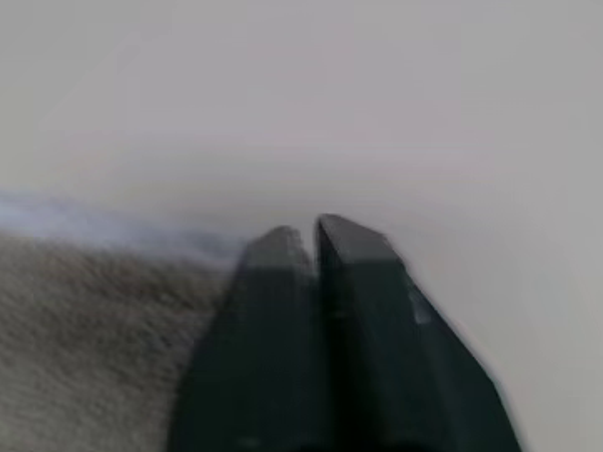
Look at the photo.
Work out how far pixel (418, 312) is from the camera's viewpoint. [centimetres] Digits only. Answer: 7.1
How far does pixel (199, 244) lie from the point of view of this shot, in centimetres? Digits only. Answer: 10.5
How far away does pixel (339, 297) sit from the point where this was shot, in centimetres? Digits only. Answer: 7.4
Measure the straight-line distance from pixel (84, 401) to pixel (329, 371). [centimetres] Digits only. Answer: 4.0
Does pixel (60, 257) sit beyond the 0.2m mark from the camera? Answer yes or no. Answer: No.
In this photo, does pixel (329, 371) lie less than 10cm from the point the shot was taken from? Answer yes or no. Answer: Yes.
